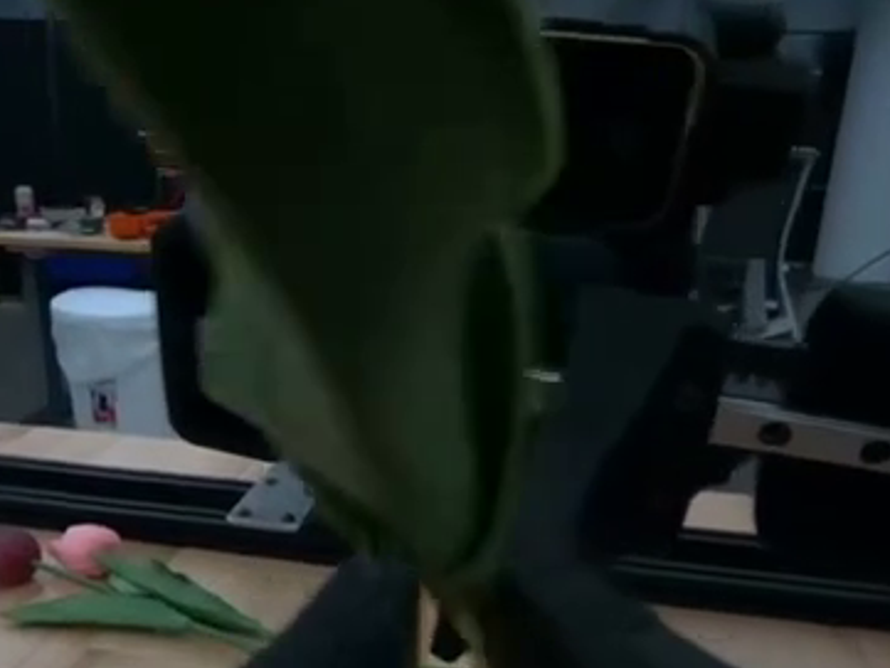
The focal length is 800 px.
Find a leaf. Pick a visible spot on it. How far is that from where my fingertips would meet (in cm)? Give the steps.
Where the fingertips would meet: pixel (461, 557), depth ≈ 11.0 cm
Leaf: pixel (89, 610), depth ≈ 44.4 cm
Ahead = object depth − fingertip depth = 44.4 − 11.0 = 33.4 cm
Right of the fingertips ≈ -17.6 cm
Down from the fingertips ≈ 8.8 cm
Straight-line distance = √(ahead² + right² + down²) = √(33.4² + (-17.6)² + 8.8²) = 38.8 cm
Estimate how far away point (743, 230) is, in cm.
257.7
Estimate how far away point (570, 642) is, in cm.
7.1
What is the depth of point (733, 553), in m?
0.503
